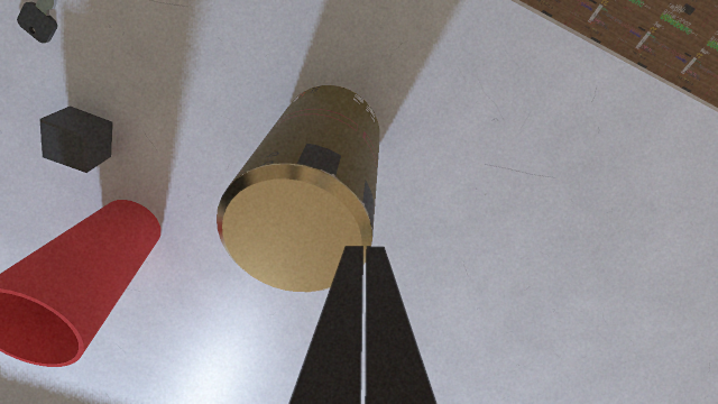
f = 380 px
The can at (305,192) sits 14.4 centimetres from the camera.
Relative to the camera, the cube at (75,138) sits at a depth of 24.5 centimetres.
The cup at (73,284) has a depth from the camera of 22.7 centimetres.
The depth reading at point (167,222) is 31.3 centimetres.
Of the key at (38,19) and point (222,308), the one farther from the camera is point (222,308).
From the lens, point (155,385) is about 44.0 centimetres away.
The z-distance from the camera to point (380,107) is 24.9 centimetres.
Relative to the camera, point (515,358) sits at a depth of 36.8 centimetres.
